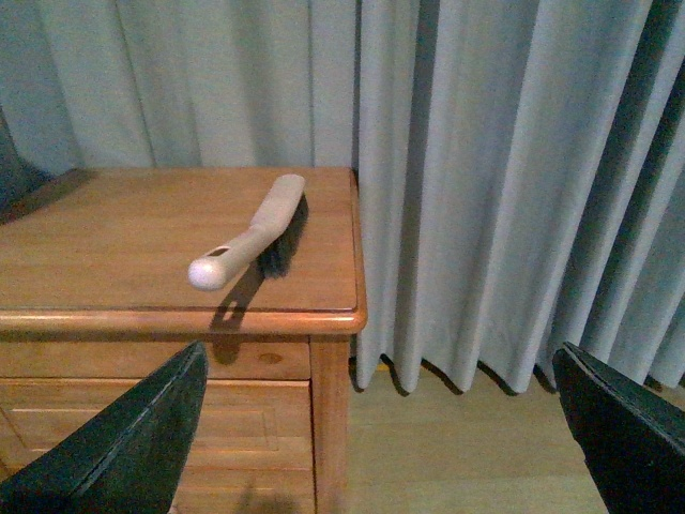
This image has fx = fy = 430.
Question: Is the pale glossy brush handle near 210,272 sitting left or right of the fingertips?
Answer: left

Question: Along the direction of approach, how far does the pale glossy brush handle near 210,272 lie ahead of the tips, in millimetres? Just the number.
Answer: 157

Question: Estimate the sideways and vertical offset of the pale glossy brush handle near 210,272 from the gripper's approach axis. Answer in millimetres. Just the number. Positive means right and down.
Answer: (-93, 73)

